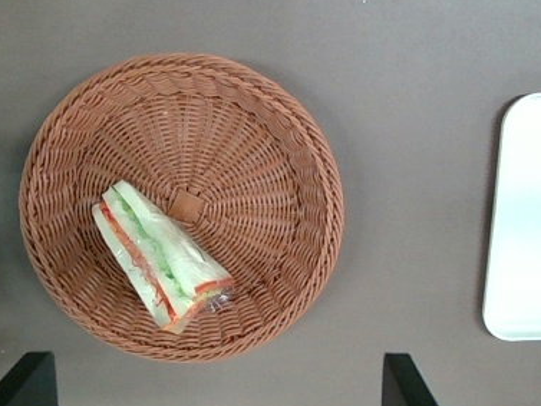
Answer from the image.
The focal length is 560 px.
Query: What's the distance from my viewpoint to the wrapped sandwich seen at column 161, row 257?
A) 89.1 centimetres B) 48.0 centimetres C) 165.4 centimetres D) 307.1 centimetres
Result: B
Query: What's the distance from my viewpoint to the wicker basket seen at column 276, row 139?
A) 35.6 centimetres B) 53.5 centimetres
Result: B
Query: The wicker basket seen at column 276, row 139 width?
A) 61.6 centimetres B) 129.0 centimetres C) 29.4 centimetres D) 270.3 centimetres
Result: C
